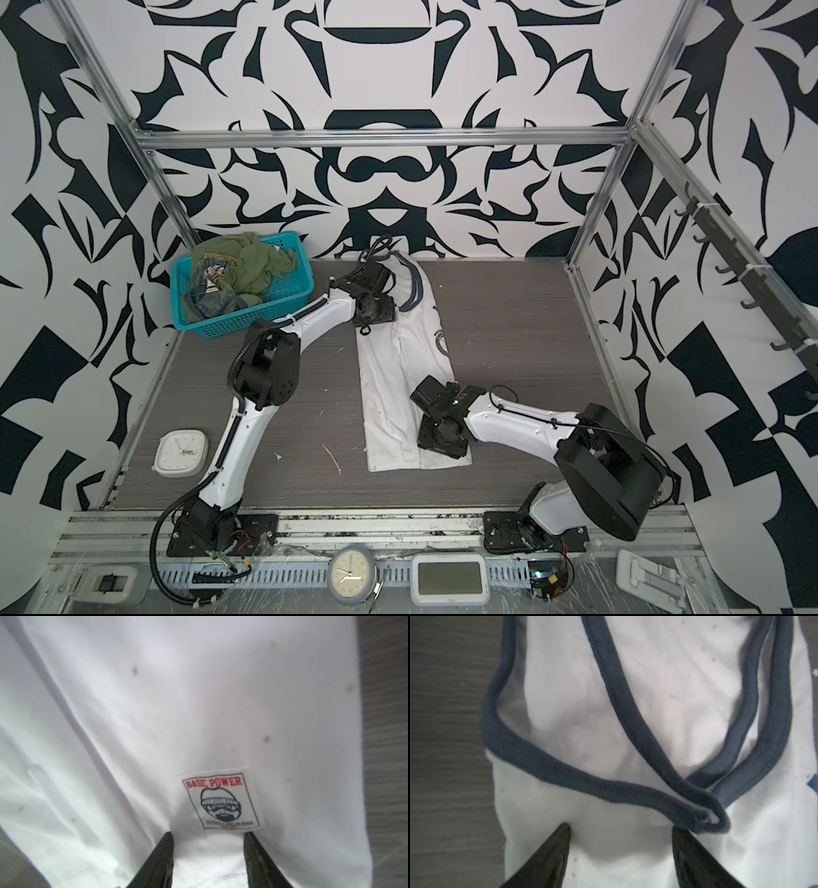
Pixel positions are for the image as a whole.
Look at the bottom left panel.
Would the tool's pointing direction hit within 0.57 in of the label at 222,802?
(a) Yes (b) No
b
